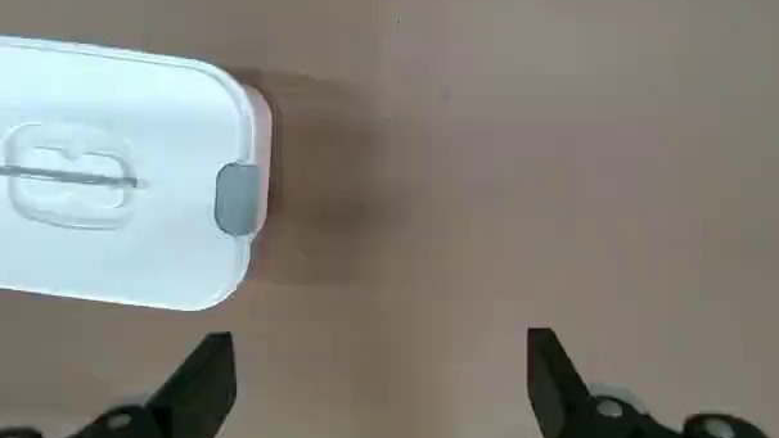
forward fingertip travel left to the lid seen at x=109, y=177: 301 millimeters.
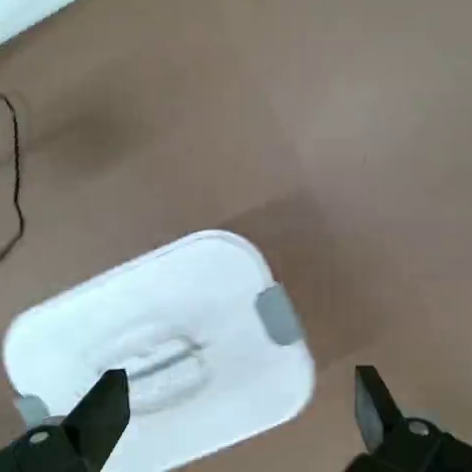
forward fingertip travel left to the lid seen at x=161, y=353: 263 millimeters.
